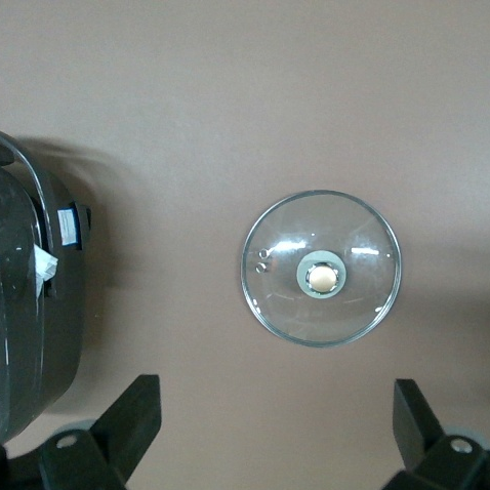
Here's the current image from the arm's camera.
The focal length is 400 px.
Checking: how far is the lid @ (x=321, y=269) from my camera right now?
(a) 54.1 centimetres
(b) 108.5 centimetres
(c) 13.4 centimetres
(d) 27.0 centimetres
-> a
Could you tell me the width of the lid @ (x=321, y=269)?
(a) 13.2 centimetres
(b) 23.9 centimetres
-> b
